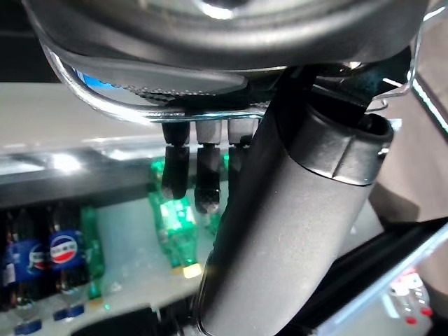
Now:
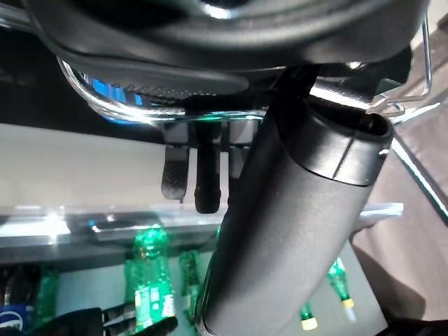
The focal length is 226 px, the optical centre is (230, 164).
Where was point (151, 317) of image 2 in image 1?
[179, 225]
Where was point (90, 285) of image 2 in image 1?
[123, 215]
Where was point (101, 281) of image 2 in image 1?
[131, 212]
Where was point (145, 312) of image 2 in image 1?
[174, 222]
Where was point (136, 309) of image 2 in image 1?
[166, 220]
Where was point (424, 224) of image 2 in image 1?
[423, 139]
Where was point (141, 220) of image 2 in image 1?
[157, 151]
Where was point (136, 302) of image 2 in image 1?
[165, 215]
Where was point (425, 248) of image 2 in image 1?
[422, 161]
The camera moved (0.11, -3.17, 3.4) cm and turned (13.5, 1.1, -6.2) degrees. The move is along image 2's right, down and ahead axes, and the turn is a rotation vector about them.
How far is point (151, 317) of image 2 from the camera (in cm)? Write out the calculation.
Match in image 1: (179, 225)
Lens distortion: small
With the camera's turn undone = (179, 225) rotated by (-13.5, -1.1, 6.2) degrees = (159, 281)
Disparity in y = 281 - 317 = -36 px
Pixels from centre = 281 - 164 = 117 px
Depth = (focal length · move down - pixels from centre · move ahead) / disparity = (226 · (-3.17) - 117 · 3.4) / (-36) = (-716.42 - 397.8) / (-36) = -1114.22 / (-36) = 31.0 cm
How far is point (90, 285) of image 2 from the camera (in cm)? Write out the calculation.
Match in image 1: (123, 215)
Lens distortion: small
With the camera's turn undone = (123, 215) rotated by (-13.5, -1.1, 6.2) degrees = (100, 262)
Disparity in y = 262 - 285 = -23 px
Pixels from centre = 262 - 164 = 98 px
Depth = (focal length · move down - pixels from centre · move ahead) / disparity = (226 · (-3.17) - 98 · 3.4) / (-23) = (-716.42 - 333.2) / (-23) = -1049.62 / (-23) = 45.6 cm
